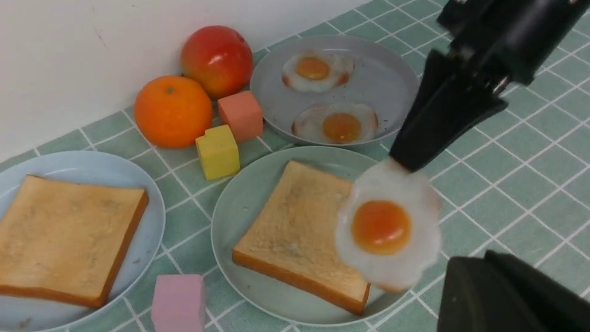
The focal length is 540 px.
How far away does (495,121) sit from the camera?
0.587 m

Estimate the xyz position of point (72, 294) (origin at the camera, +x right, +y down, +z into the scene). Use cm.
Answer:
(-17.1, 9.9, 41.5)

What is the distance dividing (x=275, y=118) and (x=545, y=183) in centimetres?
27.0

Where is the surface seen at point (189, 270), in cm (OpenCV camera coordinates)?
(-8.9, 8.7, 45.5)

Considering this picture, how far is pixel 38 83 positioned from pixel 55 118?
0.047 metres

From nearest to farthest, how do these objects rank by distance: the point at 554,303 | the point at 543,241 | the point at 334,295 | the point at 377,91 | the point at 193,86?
1. the point at 554,303
2. the point at 334,295
3. the point at 543,241
4. the point at 193,86
5. the point at 377,91

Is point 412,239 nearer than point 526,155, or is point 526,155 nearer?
point 412,239

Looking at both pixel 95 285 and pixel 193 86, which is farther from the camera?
pixel 193 86

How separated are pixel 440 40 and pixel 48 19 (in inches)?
17.96

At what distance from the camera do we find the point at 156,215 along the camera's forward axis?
1.576ft

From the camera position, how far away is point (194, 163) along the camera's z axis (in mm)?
541

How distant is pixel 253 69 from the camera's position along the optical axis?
0.609 meters

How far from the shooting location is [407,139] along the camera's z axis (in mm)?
335

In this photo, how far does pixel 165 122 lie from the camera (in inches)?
20.55

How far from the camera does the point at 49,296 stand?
1.383 feet

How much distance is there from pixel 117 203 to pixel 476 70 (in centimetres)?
32.0

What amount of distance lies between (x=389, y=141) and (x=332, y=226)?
5.64 inches

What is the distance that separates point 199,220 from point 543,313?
41.7cm

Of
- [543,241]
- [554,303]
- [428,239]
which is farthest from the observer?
[543,241]

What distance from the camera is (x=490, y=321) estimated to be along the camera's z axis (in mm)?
93

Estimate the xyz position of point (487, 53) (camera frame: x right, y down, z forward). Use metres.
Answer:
(0.095, -0.056, 0.274)

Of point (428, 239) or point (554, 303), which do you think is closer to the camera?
point (554, 303)

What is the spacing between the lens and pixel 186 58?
22.49 inches
